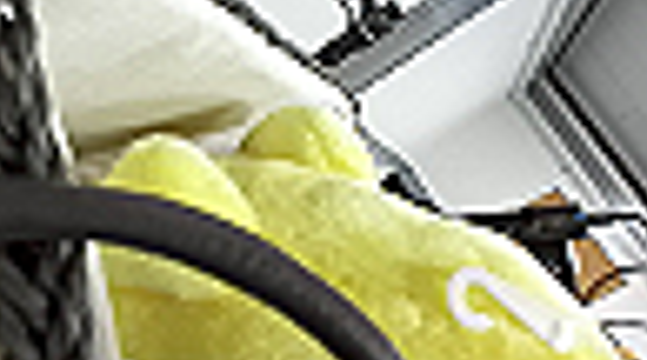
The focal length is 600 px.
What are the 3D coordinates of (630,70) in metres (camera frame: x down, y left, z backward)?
(-0.560, -1.538, -3.145)

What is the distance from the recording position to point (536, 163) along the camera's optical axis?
13.052 ft

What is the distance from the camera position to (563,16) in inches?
107.23

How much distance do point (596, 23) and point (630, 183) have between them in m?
1.174

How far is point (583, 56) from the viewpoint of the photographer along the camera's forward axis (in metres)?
3.572

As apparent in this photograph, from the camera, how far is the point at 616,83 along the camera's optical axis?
339.2 centimetres

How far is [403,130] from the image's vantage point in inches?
131.57

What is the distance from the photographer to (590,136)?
3.928 m

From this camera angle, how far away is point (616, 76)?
3.332m

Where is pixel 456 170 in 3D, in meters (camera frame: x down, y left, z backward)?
(-0.069, -0.855, -3.980)

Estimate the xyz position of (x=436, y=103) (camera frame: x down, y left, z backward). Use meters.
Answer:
(-0.403, -0.585, -3.176)

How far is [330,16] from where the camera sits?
1.469 metres

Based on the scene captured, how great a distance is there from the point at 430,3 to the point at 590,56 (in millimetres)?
2080

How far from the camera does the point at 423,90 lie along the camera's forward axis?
2.732 meters
